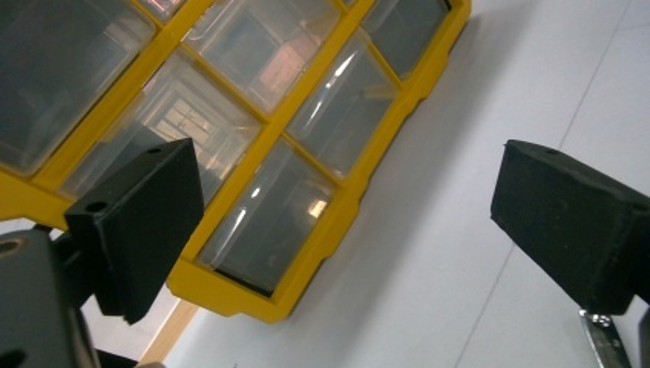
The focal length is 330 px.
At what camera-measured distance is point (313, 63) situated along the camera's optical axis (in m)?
0.28

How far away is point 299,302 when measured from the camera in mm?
302

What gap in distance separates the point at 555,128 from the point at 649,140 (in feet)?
0.17

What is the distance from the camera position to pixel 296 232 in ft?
0.97

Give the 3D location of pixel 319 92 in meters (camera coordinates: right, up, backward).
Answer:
(-0.004, 0.077, -0.279)

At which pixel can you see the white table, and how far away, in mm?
(476, 154), 267 mm

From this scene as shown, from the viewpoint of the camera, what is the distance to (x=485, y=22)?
358 mm

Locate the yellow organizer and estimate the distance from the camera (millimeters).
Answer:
[338,223], 305 millimeters

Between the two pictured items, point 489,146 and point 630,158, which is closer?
point 630,158

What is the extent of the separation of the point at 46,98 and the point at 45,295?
18.7 centimetres

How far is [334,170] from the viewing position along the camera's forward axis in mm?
308

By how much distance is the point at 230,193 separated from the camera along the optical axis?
25.1 centimetres

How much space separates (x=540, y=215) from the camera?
8.0 cm

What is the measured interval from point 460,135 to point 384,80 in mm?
91

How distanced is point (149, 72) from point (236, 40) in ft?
0.21

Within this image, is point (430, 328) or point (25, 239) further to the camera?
point (430, 328)

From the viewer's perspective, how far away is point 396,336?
223mm

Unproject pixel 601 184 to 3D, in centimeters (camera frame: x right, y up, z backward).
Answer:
(5.5, 0.0, -6.5)

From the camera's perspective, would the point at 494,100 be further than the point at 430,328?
Yes
